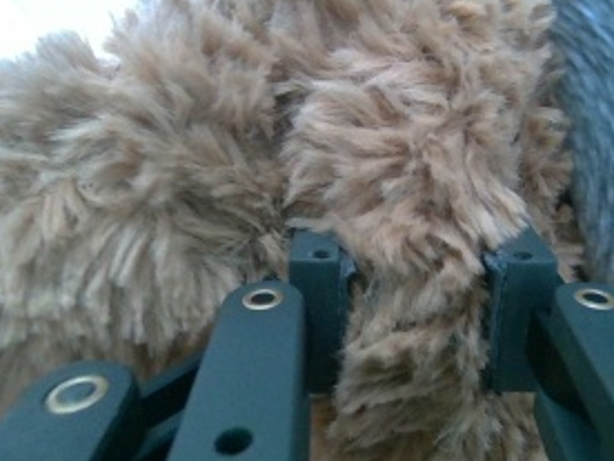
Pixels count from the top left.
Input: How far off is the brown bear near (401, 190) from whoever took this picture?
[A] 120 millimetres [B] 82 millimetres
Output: B
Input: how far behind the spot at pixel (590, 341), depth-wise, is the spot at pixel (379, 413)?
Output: 26 millimetres
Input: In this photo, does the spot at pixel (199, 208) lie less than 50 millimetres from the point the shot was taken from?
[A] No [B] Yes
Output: A
